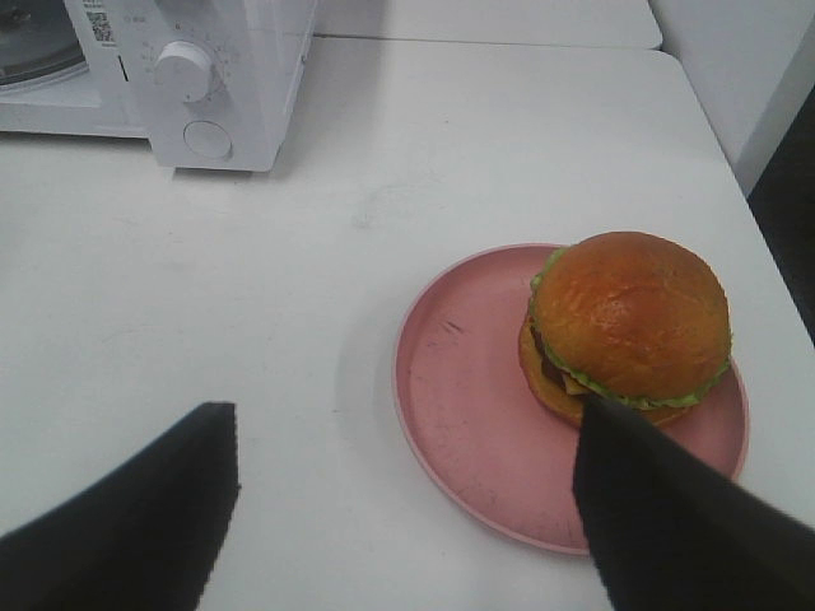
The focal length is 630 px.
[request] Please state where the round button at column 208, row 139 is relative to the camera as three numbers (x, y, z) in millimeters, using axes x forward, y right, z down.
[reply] (497, -155, -110)
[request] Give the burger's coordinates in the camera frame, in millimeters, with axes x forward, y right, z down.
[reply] (319, 110, 22)
